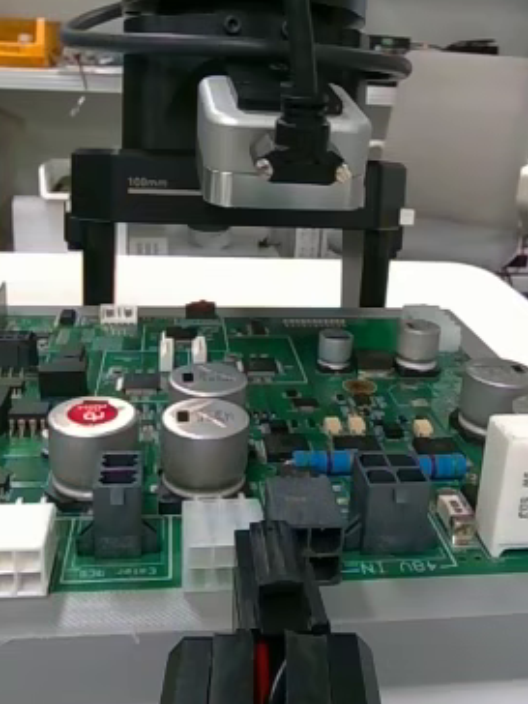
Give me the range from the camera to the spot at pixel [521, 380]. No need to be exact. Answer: 19 centimeters
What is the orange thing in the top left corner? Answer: an orange plastic bin
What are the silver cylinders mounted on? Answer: a green circuit board
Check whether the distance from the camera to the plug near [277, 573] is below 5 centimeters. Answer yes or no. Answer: no
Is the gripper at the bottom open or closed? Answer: closed on a black connector
